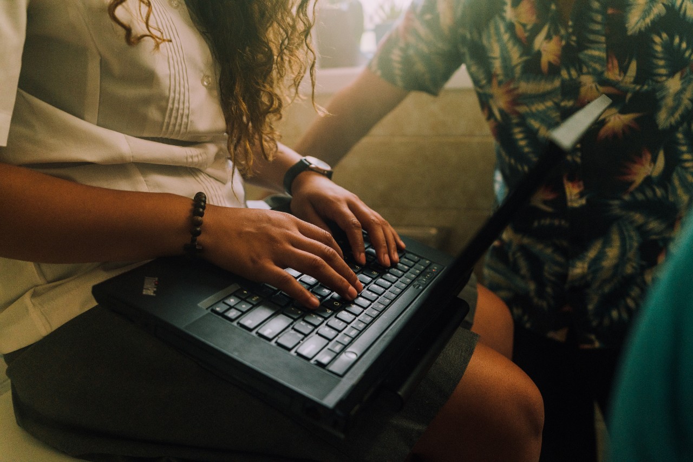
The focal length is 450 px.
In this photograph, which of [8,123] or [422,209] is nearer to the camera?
[8,123]

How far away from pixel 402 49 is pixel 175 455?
69cm

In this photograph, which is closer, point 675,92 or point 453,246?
point 675,92

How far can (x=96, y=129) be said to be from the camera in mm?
442

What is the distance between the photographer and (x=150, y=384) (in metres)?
0.44

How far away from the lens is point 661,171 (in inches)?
26.0

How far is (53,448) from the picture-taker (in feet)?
1.50

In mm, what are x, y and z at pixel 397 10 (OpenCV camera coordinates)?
(152, -654, 1322)

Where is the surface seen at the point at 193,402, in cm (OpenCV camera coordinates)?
(-15, 16, 43)

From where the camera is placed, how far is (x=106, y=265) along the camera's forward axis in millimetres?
486

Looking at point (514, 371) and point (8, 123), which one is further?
point (514, 371)

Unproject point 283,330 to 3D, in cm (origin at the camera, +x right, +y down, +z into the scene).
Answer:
(-5, 9, 39)

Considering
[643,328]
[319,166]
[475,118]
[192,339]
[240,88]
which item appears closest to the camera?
[643,328]

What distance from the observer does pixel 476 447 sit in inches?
18.1

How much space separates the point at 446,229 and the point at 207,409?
105 cm

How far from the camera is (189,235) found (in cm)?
46

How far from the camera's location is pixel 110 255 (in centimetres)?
44

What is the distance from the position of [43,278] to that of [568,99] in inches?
27.8

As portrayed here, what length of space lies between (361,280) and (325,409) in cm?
19

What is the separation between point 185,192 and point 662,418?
1.60 ft

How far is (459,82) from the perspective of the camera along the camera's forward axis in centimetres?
120

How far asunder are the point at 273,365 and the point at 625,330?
62 cm

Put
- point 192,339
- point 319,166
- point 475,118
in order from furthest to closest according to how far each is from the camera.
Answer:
point 475,118 > point 319,166 > point 192,339
